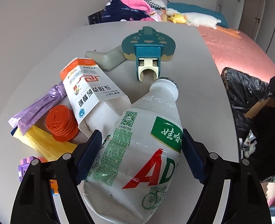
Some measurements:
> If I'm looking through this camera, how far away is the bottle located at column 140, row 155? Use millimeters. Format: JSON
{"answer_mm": 79}
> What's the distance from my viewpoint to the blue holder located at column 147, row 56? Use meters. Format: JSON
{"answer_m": 0.148}
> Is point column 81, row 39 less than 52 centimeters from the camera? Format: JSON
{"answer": true}
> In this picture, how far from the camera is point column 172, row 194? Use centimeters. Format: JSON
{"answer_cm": 9.7}
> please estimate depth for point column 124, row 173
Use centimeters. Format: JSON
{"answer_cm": 7.3}
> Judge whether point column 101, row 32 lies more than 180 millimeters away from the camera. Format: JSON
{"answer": true}
